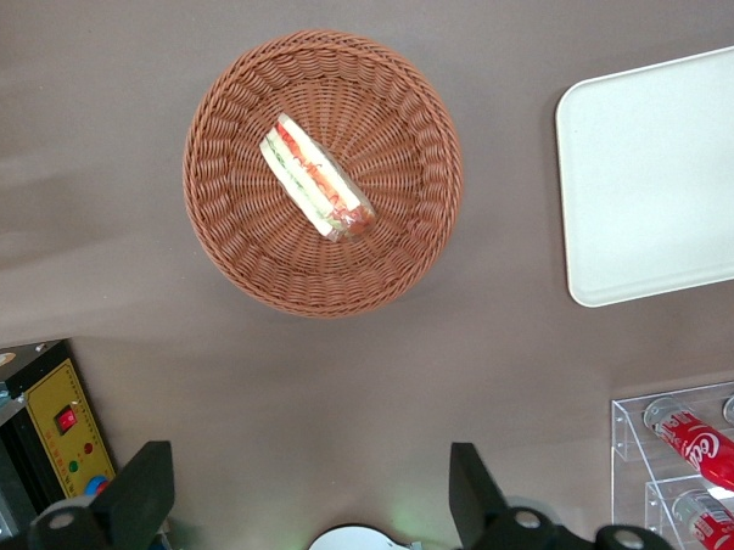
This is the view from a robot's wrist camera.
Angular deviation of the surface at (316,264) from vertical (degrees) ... 88°
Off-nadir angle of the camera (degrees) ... 16°
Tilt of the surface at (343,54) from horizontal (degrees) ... 66°
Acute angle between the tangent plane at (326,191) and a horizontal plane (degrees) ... 42°
